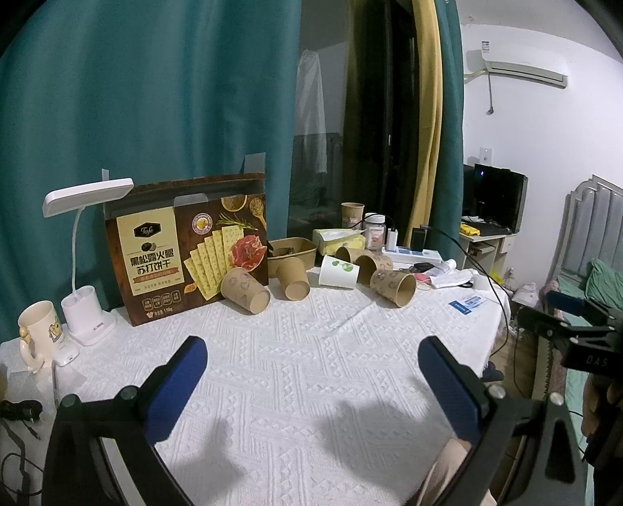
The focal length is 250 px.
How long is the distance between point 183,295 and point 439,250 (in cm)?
116.9

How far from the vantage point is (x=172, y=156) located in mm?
467

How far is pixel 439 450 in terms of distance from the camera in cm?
20.2

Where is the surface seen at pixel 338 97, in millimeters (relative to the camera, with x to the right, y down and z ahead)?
(162, -941, 1298)

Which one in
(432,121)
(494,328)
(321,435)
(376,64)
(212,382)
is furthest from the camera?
(376,64)

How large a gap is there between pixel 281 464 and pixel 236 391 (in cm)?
12.7

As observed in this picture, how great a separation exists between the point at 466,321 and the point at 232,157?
65.7 cm

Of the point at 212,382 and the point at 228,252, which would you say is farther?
the point at 228,252

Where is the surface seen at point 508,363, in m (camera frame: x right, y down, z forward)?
(1.323, 0.720, 1.166)

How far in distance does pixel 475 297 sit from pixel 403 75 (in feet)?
3.904

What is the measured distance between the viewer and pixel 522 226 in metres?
1.537

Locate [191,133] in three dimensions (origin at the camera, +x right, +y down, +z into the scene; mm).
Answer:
(-278, -282, 491)

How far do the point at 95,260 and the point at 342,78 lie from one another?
150.5cm

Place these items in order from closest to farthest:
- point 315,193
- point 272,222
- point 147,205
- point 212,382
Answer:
point 212,382
point 147,205
point 272,222
point 315,193

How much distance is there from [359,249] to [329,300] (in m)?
0.177

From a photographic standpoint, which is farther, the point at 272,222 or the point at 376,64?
the point at 376,64

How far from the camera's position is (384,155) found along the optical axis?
120.3cm

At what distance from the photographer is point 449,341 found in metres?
0.395

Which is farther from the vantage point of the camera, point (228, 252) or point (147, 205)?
point (228, 252)

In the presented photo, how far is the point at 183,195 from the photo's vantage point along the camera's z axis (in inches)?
15.98

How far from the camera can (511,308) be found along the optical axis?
63.59 inches

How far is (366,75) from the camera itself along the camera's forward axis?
1142 millimetres

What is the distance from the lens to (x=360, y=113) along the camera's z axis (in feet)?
4.068
